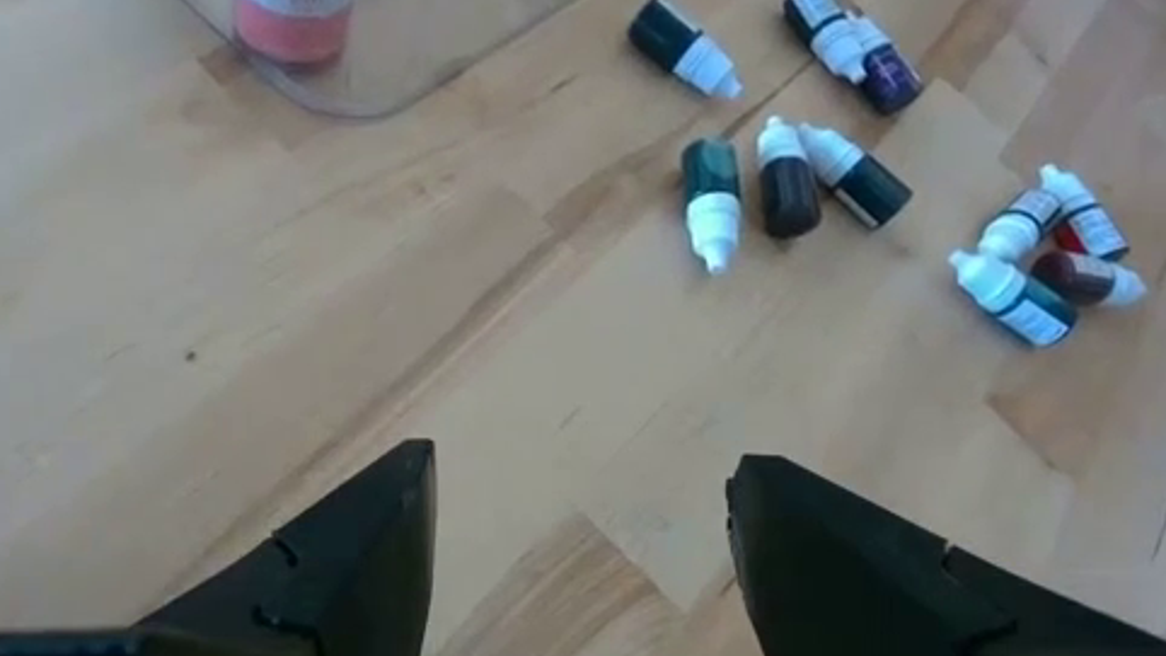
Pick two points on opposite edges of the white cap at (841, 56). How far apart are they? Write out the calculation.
Actual size: about 2.6 cm
Opposite edges: (827, 23), (851, 81)
Apparent size = sqrt((851 - 827)^2 + (81 - 23)^2) = 63 px
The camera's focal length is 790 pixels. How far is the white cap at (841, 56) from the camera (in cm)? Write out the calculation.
Distance from the camera = focal length * actual size / apparent size = 790 * 2.6 / 63 = 32.6 cm
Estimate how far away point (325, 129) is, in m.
0.24
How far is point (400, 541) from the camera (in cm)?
8.0
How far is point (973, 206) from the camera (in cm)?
32.3
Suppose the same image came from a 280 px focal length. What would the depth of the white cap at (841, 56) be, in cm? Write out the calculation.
Distance from the camera = focal length * actual size / apparent size = 280 * 2.6 / 63 = 11.6 cm
